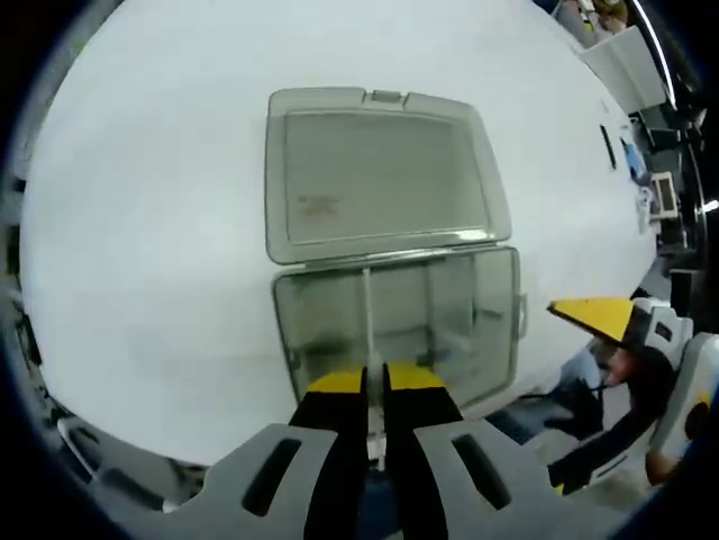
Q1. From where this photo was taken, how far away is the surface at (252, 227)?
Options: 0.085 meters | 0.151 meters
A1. 0.151 meters

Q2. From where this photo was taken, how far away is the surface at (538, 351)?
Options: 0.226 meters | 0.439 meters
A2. 0.226 meters

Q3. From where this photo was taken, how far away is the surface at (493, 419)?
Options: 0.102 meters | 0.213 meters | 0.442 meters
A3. 0.213 meters

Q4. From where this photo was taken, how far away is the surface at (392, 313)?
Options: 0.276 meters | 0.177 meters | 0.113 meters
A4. 0.177 meters

